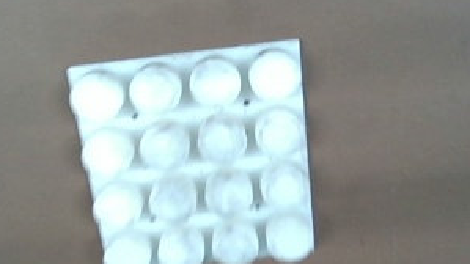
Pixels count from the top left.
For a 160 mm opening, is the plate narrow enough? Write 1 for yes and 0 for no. 1
